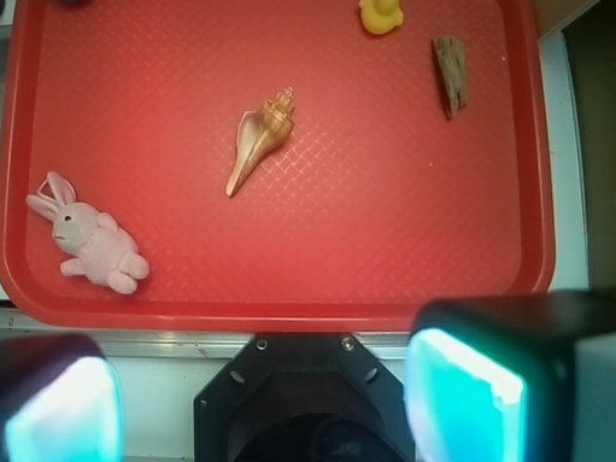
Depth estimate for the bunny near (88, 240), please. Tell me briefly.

About 267 millimetres from the camera.

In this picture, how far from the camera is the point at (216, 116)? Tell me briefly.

Maybe 308 millimetres.

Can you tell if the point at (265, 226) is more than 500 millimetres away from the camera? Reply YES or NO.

NO

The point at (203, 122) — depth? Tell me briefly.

Estimated at 306 millimetres.

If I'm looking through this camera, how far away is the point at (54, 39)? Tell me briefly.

It's about 293 millimetres away.

